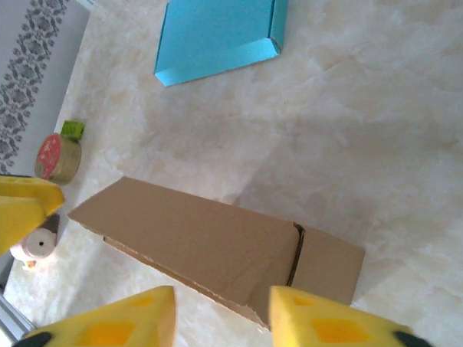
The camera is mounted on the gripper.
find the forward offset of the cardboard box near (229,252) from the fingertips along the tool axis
5.0 centimetres or so.
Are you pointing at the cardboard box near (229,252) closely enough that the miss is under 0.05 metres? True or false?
True.
